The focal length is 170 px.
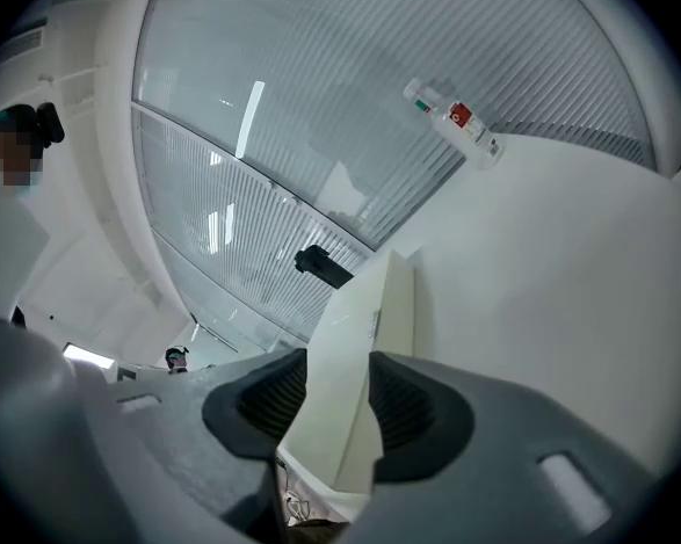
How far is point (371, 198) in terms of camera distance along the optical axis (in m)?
0.502

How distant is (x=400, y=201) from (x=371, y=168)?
12.6 centimetres

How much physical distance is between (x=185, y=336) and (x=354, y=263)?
4844 mm

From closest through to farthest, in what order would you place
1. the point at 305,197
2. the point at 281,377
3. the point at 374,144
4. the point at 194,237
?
the point at 281,377, the point at 374,144, the point at 305,197, the point at 194,237

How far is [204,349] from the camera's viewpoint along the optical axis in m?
3.310

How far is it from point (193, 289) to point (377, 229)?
2307 millimetres

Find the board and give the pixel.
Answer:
(360, 345)

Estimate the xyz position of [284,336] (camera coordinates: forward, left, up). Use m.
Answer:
(1.559, 0.520, -0.618)

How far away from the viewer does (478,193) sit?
246 millimetres

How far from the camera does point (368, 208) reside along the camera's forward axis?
0.525 m

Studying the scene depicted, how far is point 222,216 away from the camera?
755mm

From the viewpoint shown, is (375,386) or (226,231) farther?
(226,231)

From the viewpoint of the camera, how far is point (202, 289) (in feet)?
5.212

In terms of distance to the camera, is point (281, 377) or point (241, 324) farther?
point (241, 324)

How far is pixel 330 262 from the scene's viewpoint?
553 mm

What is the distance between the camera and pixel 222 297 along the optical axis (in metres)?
1.480

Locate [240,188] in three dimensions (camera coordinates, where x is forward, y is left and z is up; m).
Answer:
(0.610, 0.407, 0.341)

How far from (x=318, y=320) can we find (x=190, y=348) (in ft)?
13.904
